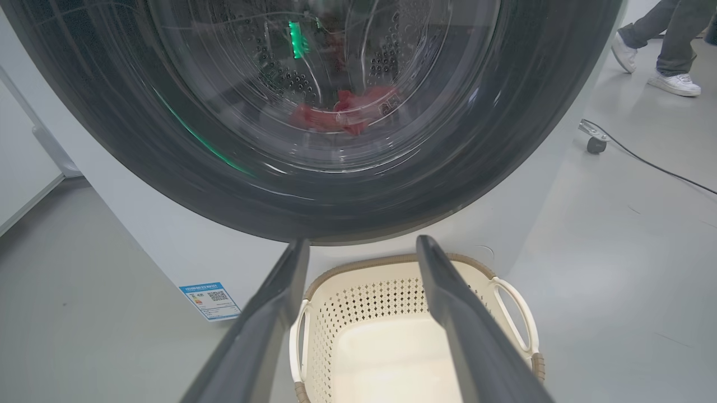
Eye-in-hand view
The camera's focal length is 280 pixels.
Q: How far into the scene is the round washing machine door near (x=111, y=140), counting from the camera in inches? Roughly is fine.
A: 9
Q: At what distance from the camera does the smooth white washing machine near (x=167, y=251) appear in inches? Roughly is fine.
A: 14
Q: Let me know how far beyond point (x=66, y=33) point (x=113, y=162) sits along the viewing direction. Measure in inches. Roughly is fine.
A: 4
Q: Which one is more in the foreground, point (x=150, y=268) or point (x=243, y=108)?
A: point (x=243, y=108)
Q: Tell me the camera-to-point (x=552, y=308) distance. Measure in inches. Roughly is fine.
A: 19
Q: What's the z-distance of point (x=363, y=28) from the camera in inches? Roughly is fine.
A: 11
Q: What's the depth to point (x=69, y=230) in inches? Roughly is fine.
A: 29
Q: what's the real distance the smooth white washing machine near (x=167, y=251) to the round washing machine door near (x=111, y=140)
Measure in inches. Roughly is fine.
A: 7
